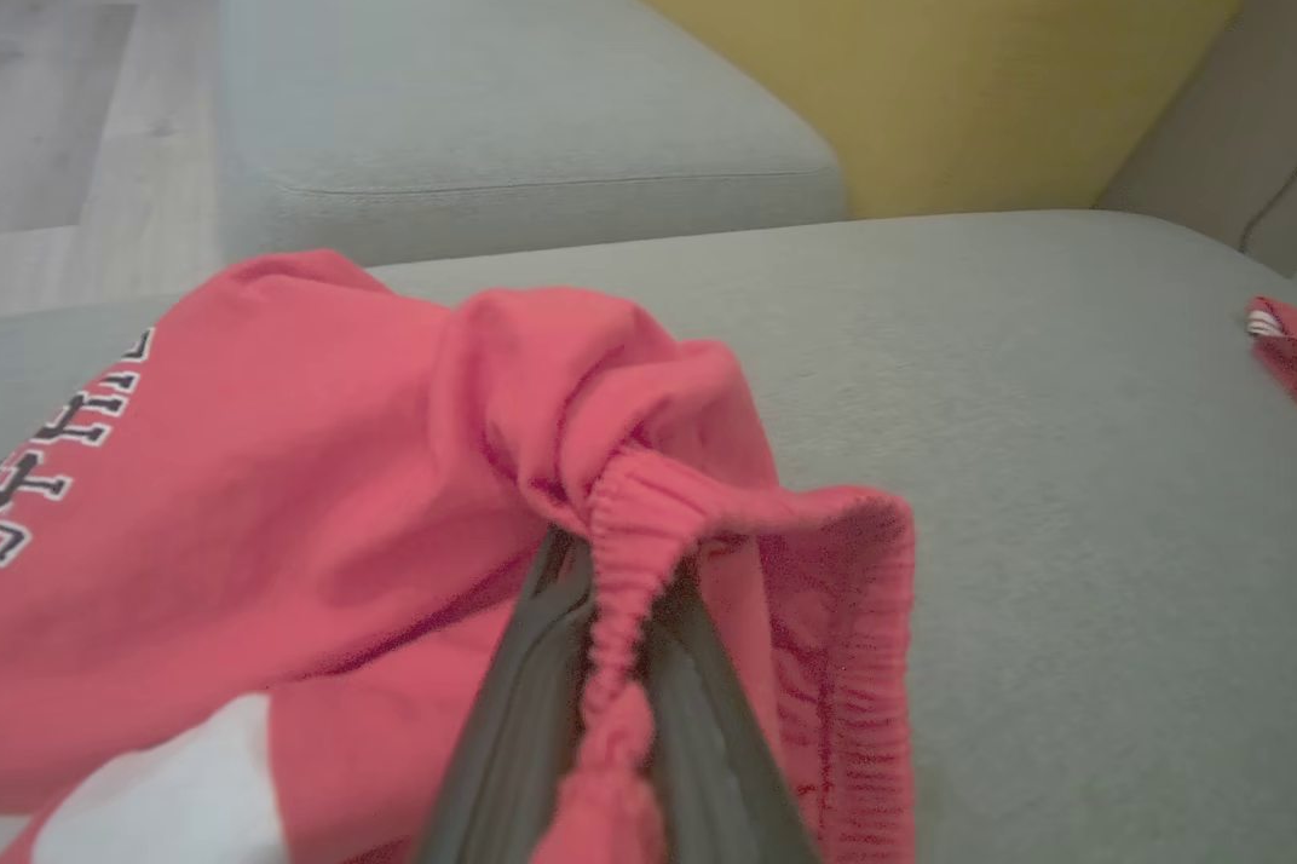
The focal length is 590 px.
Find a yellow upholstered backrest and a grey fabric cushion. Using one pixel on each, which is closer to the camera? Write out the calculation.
Yellow upholstered backrest: at (984, 97), depth ≈ 51.4 cm
Grey fabric cushion: at (456, 124), depth ≈ 44.3 cm
Comparison: 44.3 < 51.4
Closer: grey fabric cushion
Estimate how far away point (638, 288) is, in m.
0.287
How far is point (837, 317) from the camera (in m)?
0.288
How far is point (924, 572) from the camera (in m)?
0.191
